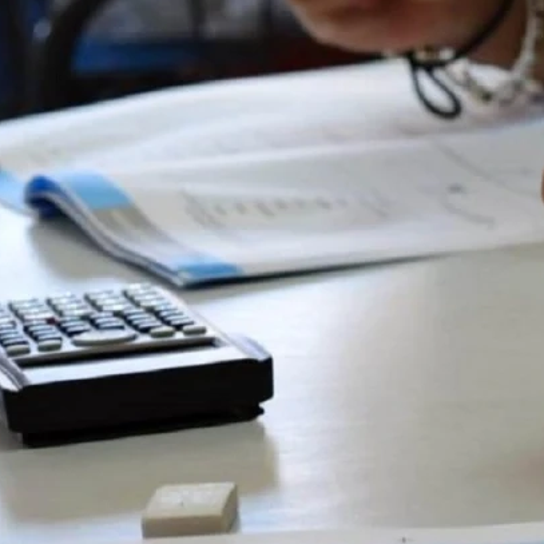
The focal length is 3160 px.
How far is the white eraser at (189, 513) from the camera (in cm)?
89.3
